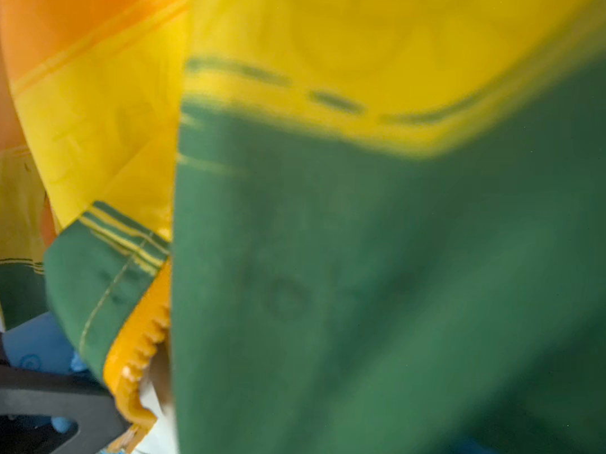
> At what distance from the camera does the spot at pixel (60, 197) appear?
9.4 centimeters
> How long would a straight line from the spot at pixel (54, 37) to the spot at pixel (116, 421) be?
10.2 centimeters
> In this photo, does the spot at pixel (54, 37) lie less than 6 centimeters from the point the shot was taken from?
nope
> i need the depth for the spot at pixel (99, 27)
8.2 centimeters
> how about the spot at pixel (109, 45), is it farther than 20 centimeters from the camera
nope
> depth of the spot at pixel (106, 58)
8.4 centimeters
